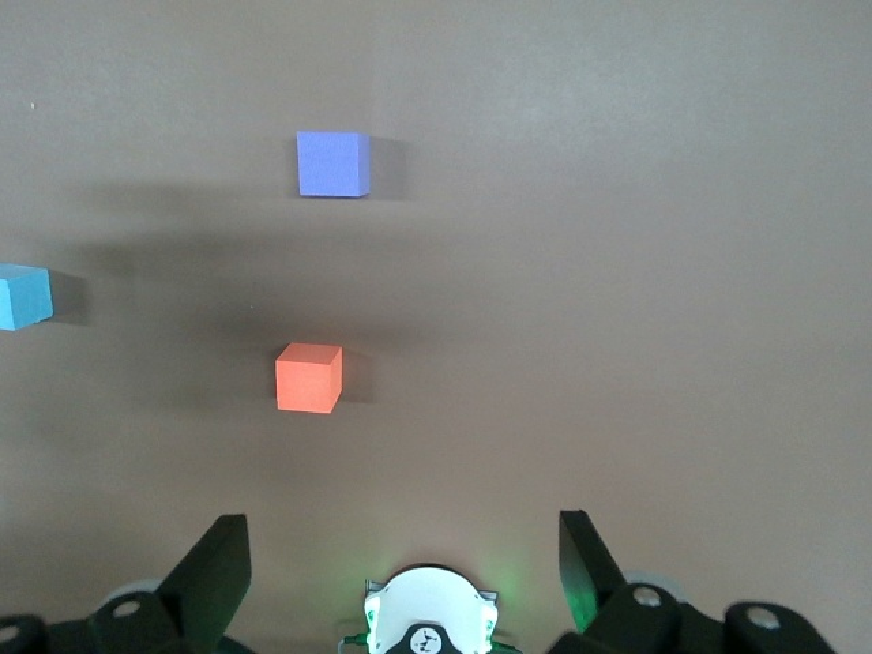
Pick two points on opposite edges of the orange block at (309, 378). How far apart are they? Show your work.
True size ≈ 8.1 cm
Edge pixels: (309, 344), (309, 412)
Size in the image = 412 − 344 = 68 px
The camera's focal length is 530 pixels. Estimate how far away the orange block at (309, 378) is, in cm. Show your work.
Depth = focal length × true size ÷ size in the image = 530 × 8.1 ÷ 68 = 63.1 cm
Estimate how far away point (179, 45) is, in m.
0.542
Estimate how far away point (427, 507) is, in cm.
70.1
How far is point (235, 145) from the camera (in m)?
0.570
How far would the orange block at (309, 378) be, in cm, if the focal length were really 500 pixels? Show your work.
Depth = focal length × true size ÷ size in the image = 500 × 8.1 ÷ 68 = 59.6 cm
